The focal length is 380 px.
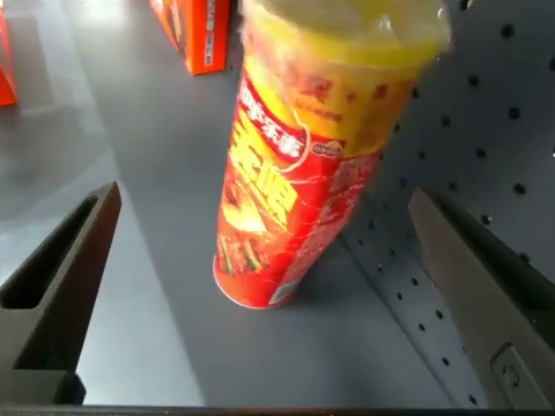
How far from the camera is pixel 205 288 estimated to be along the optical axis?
291 millimetres

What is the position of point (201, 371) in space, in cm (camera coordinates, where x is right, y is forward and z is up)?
(-5.2, 25.6, -11.3)

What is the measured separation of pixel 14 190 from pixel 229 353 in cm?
22.8

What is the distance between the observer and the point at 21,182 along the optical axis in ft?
1.01

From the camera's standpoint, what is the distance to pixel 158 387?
244mm

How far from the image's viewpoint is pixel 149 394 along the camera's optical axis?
0.24 metres

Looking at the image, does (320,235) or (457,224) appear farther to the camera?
(320,235)

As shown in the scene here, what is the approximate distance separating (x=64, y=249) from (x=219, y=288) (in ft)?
0.69

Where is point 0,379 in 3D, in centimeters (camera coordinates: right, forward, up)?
(-4.5, 5.8, -2.8)

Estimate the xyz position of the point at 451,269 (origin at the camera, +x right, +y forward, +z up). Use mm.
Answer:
(45, 102, -16)

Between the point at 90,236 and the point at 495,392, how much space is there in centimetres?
10.0

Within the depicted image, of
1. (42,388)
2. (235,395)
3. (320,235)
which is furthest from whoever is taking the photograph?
(235,395)

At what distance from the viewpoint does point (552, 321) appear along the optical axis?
0.08 metres

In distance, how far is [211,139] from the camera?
384 millimetres

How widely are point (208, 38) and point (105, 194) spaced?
0.35 metres

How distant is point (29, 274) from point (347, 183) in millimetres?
123

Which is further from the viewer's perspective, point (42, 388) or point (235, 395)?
point (235, 395)

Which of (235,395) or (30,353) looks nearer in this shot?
(30,353)

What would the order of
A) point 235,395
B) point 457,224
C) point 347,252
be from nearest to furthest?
point 457,224
point 235,395
point 347,252

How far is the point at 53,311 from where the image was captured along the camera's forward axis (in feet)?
0.24

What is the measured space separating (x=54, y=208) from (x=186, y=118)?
0.532 feet

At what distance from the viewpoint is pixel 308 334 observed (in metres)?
0.29

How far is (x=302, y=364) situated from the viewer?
0.892ft
